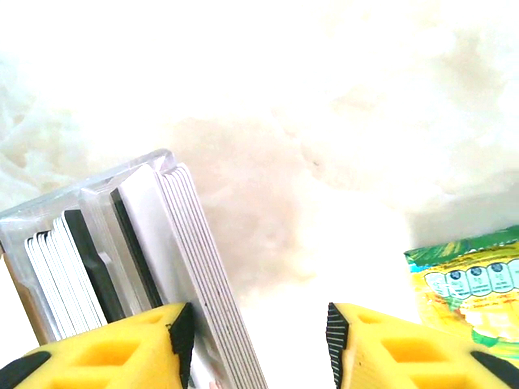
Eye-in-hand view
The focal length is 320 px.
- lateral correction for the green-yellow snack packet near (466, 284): right
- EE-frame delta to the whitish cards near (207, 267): 1.5 cm to the left / 1.7 cm up / 0.1 cm forward
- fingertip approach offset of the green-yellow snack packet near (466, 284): 3.7 cm
